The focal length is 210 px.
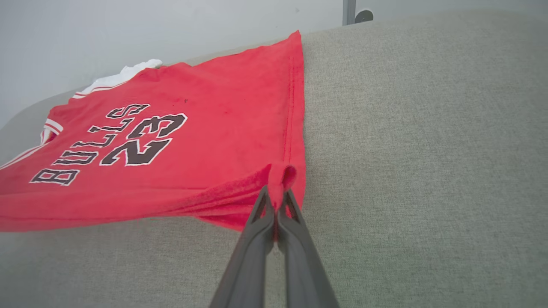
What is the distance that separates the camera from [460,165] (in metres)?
0.170

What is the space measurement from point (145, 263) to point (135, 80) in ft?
0.949

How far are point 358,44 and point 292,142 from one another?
0.184 metres

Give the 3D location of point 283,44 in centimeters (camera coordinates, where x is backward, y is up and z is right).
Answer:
(-29.2, 15.2, 1.2)

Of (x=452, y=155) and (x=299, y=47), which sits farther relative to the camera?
(x=299, y=47)

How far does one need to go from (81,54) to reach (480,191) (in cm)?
86.7

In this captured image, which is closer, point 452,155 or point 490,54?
point 452,155

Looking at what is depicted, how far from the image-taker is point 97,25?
498 mm

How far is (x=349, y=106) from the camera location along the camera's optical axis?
22.5 centimetres

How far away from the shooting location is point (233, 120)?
23.1 cm

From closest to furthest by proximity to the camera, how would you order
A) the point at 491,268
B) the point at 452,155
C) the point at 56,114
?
the point at 491,268
the point at 452,155
the point at 56,114

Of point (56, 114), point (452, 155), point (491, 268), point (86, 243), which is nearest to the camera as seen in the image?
point (491, 268)

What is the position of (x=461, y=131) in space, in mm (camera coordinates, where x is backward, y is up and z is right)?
(-184, 20, 166)

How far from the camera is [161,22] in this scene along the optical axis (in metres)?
0.491

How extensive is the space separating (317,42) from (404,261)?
28.7 cm

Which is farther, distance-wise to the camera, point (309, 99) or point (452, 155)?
point (309, 99)

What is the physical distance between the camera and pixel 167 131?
243mm

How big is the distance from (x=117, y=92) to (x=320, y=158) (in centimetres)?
33.9

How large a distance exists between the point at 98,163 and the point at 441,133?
0.355 metres

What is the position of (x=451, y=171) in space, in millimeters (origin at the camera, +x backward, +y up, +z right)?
(-169, -14, 144)

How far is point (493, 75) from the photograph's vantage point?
0.210 metres

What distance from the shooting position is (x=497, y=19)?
0.263 meters

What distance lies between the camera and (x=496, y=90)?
200mm
